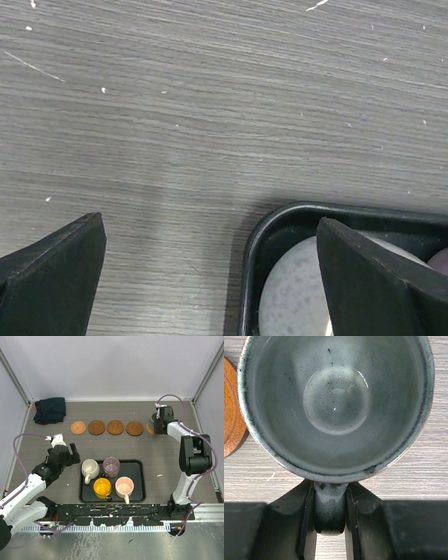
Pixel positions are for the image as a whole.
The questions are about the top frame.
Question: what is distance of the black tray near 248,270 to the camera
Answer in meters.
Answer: About 0.230 m

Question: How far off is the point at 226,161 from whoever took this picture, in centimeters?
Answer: About 25.6 cm

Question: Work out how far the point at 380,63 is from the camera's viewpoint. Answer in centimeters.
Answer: About 28.7 cm

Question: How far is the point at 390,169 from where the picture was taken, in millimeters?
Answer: About 283 mm

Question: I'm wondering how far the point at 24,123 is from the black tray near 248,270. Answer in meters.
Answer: About 0.156 m

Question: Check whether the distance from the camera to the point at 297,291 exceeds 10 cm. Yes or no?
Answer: Yes

